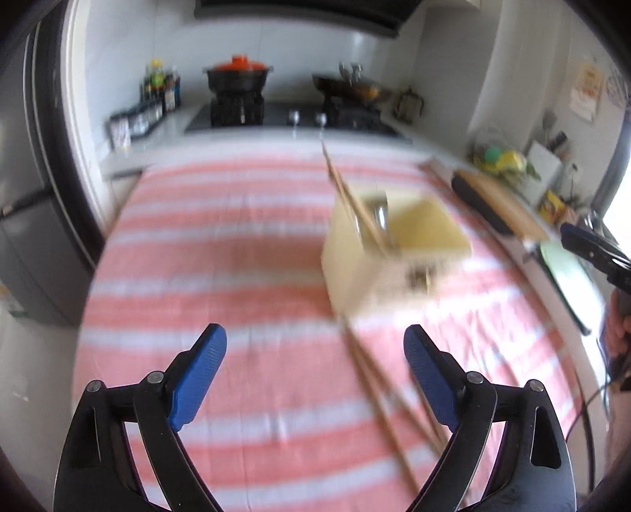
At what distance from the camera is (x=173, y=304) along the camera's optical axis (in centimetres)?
27.3

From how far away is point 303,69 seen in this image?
0.839m

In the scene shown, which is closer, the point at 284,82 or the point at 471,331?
the point at 471,331

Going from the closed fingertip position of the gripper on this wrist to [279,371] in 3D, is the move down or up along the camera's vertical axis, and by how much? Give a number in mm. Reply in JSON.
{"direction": "down", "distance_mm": 86}

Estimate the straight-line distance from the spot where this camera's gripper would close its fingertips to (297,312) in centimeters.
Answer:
17.3

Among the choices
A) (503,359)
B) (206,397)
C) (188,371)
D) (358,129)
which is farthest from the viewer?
(358,129)

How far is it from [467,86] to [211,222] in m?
1.040

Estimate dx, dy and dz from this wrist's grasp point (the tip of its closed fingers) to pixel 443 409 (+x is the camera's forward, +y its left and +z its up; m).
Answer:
(-0.067, -0.045, -0.017)

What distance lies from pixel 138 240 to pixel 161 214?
2.85 inches

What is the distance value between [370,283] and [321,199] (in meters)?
0.280

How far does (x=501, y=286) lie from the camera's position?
388mm

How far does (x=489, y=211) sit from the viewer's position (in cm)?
50.6

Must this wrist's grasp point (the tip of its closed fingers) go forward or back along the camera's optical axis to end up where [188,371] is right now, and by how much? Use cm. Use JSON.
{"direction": "back", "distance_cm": 5.9}

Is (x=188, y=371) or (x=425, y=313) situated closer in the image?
(x=188, y=371)

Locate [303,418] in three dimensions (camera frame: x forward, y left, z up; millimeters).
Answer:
(214, 11, -163)

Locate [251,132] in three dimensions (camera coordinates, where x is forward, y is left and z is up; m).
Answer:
(0.567, 0.165, 0.339)

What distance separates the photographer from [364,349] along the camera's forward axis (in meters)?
0.273

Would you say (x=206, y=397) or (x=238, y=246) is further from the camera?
(x=238, y=246)

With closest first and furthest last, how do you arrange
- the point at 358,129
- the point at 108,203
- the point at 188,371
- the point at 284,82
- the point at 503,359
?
the point at 188,371 → the point at 503,359 → the point at 108,203 → the point at 358,129 → the point at 284,82

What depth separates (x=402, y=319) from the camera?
0.313 metres

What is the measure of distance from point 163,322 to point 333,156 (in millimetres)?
570

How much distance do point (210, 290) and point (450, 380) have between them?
295 millimetres

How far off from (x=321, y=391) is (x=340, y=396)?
2.1 cm

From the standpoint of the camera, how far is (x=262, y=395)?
0.735 ft

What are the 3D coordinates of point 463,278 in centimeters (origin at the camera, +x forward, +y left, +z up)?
(38.6, -27.7, -3.2)

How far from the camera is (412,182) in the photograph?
0.614 metres

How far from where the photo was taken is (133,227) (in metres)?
0.351
